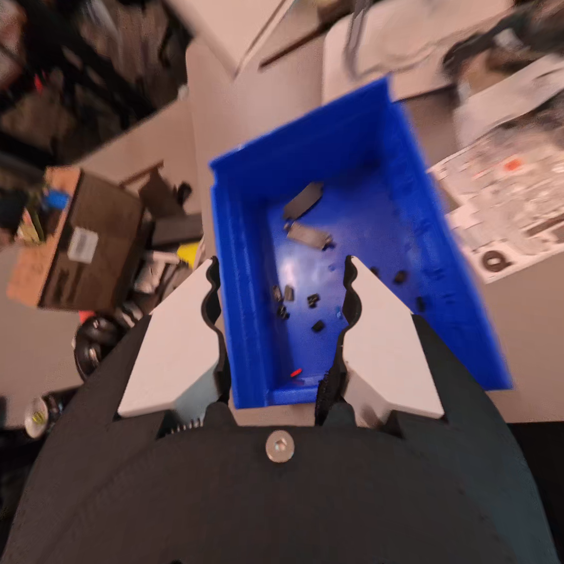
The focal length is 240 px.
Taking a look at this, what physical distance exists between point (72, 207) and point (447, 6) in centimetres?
68.1

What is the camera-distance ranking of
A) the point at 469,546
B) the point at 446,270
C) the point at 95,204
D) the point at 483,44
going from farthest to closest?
the point at 95,204 > the point at 483,44 > the point at 446,270 > the point at 469,546

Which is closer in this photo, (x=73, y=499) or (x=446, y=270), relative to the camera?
(x=73, y=499)

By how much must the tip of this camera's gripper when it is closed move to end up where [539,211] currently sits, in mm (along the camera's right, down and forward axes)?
(268, -58, 95)

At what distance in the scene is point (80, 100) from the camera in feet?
7.35

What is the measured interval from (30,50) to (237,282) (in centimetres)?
240.7

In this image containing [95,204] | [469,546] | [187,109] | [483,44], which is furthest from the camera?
[187,109]

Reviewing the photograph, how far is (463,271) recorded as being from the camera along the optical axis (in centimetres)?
17.5

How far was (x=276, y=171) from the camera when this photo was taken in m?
0.31

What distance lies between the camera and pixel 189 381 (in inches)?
2.58

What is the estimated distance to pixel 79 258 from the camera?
0.48m

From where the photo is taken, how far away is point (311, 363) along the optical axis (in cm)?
30.1

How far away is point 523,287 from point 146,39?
323.5cm

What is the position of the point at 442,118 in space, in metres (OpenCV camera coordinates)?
(0.201, -0.206, 0.297)

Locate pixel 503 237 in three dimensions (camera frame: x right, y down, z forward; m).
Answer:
(0.237, -0.048, 0.253)

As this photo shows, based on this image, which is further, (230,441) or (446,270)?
(446,270)

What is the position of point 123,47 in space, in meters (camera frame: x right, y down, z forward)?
(-1.509, -2.231, 2.248)

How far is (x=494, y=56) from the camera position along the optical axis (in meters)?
0.23

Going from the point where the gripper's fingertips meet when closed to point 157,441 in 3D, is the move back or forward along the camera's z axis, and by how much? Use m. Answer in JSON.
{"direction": "back", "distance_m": 0.101}

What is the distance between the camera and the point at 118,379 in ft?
0.22

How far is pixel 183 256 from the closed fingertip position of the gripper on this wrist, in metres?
0.41

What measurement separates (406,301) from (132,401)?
28.1cm

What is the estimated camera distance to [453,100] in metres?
0.30

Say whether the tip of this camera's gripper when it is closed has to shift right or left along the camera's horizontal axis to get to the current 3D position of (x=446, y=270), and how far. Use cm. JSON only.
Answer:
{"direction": "right", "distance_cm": 13.9}

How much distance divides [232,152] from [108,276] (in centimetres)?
44.4

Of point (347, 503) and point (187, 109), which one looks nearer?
point (347, 503)

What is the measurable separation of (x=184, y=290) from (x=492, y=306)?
30.1 cm
